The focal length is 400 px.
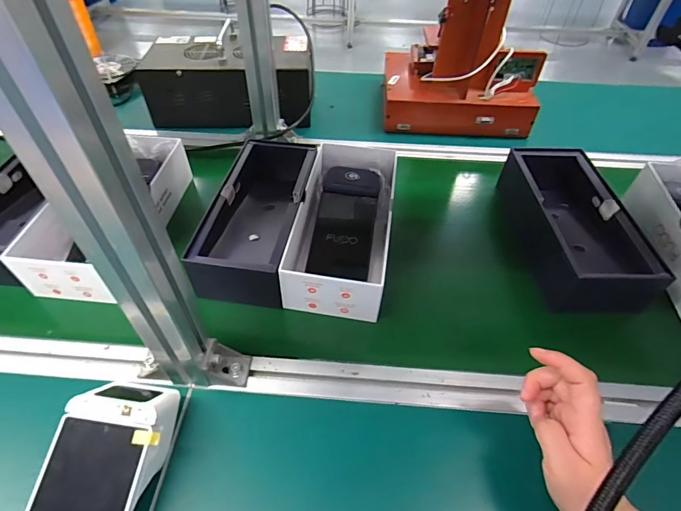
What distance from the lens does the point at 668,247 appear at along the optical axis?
531mm

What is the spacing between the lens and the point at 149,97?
0.713m

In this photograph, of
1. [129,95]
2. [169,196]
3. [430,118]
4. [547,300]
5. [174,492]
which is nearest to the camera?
[174,492]

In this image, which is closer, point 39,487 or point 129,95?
point 39,487

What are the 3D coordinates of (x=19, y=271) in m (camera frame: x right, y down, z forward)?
(-0.377, 0.019, 0.457)

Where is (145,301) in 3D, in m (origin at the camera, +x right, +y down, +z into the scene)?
(-0.152, 0.036, 0.305)

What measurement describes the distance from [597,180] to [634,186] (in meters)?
0.083

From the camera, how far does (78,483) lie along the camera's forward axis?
1.025 feet

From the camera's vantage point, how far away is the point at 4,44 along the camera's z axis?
166 mm

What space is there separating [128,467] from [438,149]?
66.1 cm

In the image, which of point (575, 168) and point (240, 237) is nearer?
point (240, 237)

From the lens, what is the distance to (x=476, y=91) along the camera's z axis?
2.362 feet

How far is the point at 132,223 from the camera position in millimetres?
256

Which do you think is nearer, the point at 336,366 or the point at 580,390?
the point at 580,390

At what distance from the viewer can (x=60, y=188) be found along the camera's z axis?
8.82 inches

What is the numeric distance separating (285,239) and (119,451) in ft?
0.855

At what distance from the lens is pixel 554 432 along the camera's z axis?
325mm

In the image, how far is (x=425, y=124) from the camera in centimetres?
75.1

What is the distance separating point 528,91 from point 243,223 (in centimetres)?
57.5

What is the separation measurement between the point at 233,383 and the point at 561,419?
30.8cm

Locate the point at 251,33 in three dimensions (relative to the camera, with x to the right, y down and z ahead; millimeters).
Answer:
(-130, -324, 576)

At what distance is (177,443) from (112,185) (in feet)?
0.869

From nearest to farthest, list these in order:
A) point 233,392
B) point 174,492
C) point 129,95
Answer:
point 174,492
point 233,392
point 129,95
